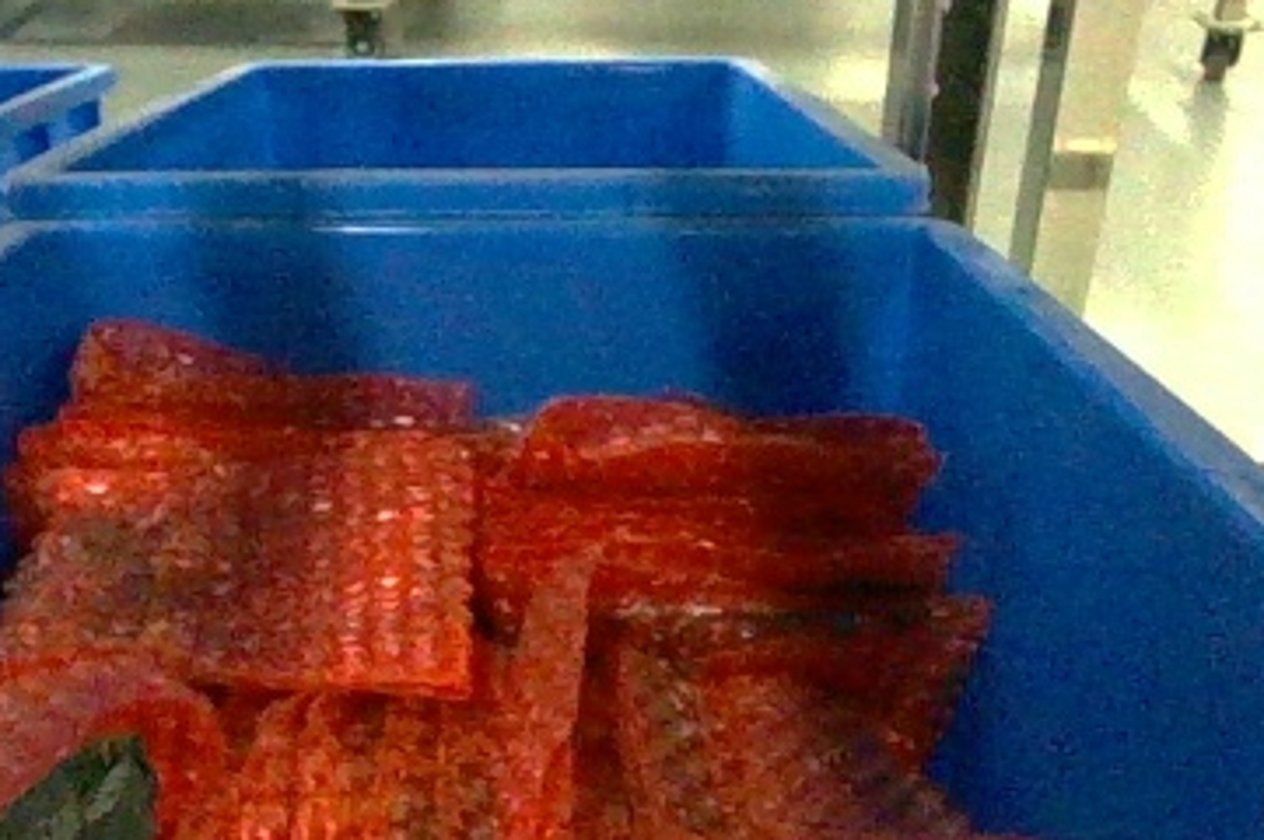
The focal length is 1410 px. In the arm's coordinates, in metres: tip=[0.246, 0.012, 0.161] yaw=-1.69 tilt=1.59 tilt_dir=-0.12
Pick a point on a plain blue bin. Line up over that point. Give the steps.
Plain blue bin: pixel (1108, 491)
Where the gripper would land: below the picture
Gap right in the picture: about 0.116 m
Gap up in the picture: about 0.218 m
Picture right, in the arm's axes = (cos(yaw), sin(yaw)) = (cos(-1.69), sin(-1.69)) = (-0.119, -0.993)
Picture up, in the arm's axes = (-sin(yaw), cos(yaw)) = (0.993, -0.119)
Move = gap right * picture right + gap up * picture up = 0.116 * (-0.119, -0.993) + 0.218 * (0.993, -0.119) = (0.203, -0.141) m
New position = tip + move = (0.246, 0.012) + (0.203, -0.141) = (0.449, -0.129) m
Length of the move = sqrt(0.203^2 + (-0.141)^2) = 0.247 m
Lined up to begin with (within 0.02 m)? 0.247 >= 0.02, so no
